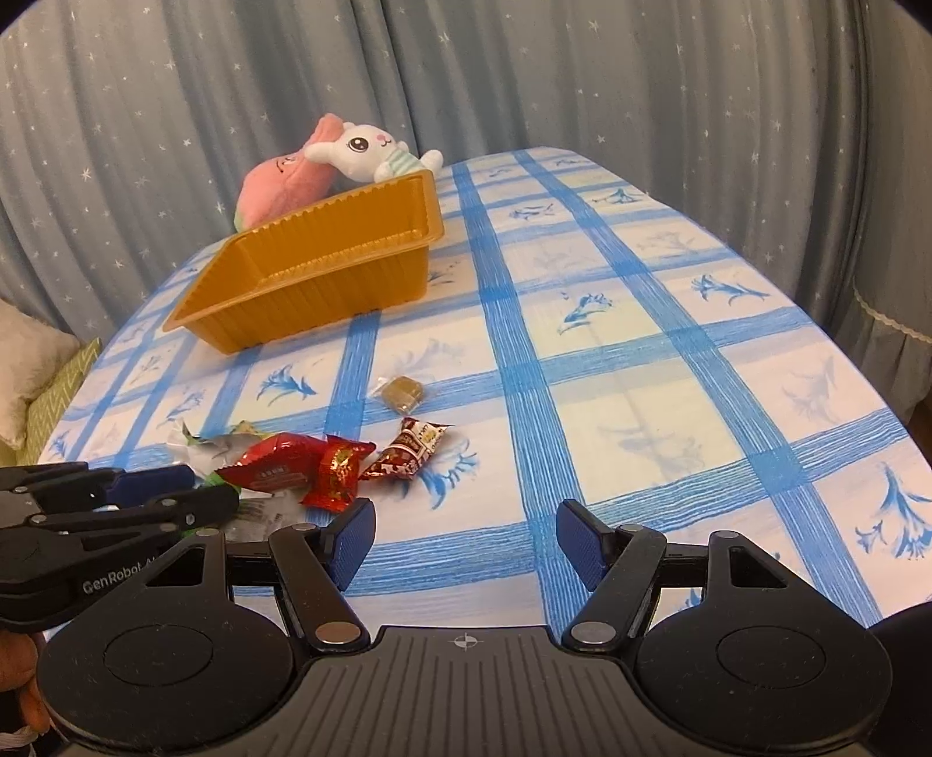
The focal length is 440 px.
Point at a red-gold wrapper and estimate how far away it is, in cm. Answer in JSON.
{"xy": [412, 448], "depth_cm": 22.1}
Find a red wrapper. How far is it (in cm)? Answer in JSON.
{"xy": [338, 474], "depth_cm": 21.3}
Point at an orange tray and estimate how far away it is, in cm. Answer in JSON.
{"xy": [341, 240], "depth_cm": 47.4}
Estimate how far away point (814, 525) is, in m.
0.145
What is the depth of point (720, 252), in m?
0.325
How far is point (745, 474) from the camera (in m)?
0.177
